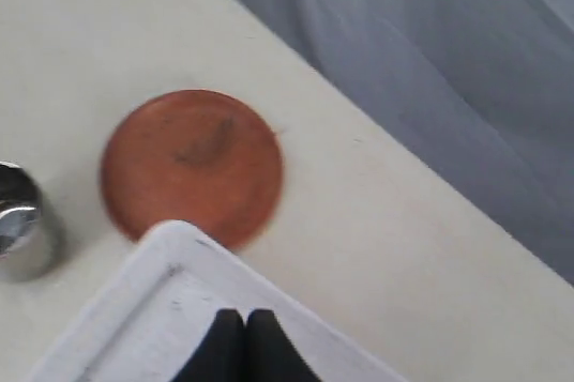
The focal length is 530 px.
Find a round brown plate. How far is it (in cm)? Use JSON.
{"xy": [192, 156], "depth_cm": 43.3}
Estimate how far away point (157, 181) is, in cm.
42.5
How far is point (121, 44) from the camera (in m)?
0.471
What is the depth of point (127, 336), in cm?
39.5
